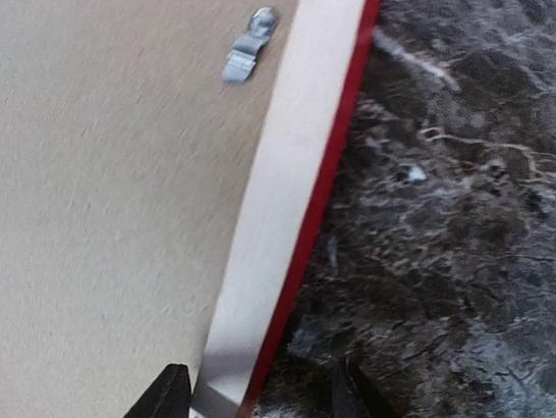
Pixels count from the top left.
The camera sees the surface at (237, 165) at a depth of 0.099 metres.
The depth at the surface at (245, 362) is 0.093 metres.
Comparing how far the surface at (258, 270) and the surface at (85, 392) are from the camera, the nearer is the surface at (258, 270).
The picture puts the surface at (308, 170) at a depth of 0.085 metres.
The Euclidean distance from the surface at (441, 275) to the surface at (237, 165) measures 0.065 metres.
The surface at (441, 275) sits 0.086 metres from the camera.
The depth of the surface at (239, 385) is 0.093 metres.
The estimated distance from the surface at (308, 170) to the surface at (239, 385) is 0.064 metres.
